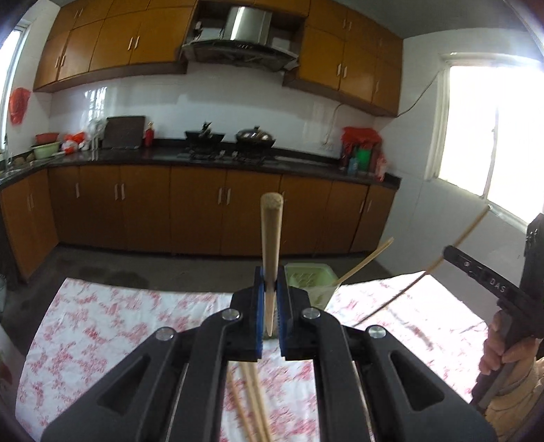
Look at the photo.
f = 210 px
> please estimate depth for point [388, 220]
187.7cm.
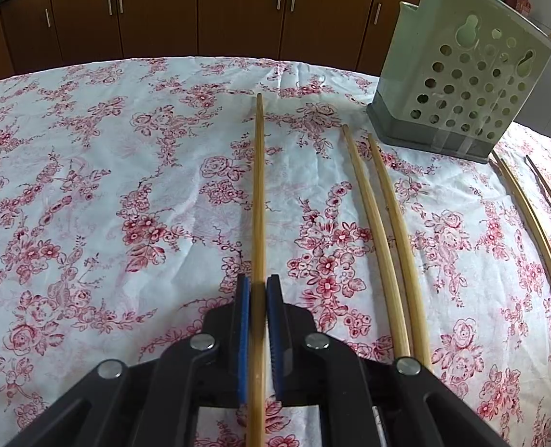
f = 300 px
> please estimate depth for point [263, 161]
17.9cm.
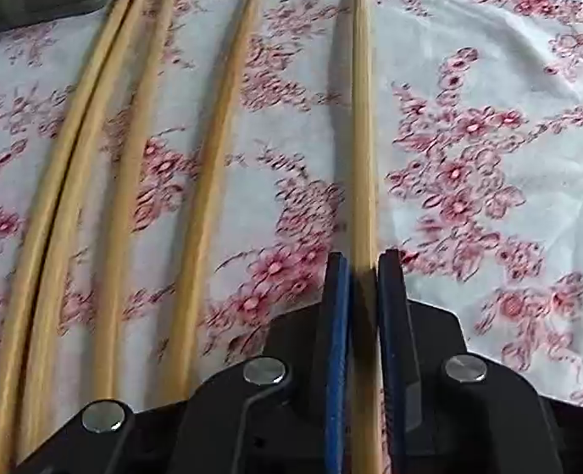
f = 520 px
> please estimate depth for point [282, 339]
9.8cm.
